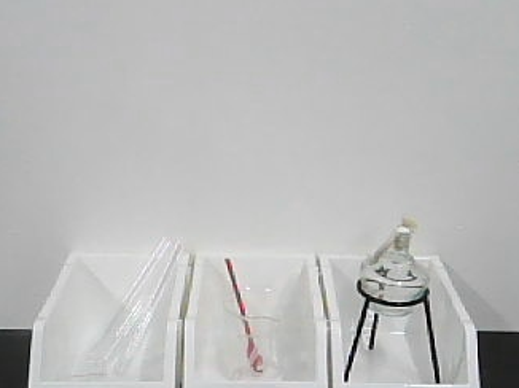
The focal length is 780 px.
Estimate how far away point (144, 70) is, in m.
0.917
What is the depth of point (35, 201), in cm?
97.9
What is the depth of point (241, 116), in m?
0.938
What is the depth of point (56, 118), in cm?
93.8
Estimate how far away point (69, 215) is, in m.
0.984
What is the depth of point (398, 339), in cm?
102.7
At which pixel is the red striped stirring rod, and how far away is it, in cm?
(257, 360), 96.0 cm
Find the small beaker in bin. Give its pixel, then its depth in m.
(238, 363), 0.969 m
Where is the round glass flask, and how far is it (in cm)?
(390, 275), 89.8 cm
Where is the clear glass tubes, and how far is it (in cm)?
(140, 312), 100.3 cm
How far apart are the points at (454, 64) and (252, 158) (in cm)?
26.1
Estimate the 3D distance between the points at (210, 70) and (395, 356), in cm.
42.0
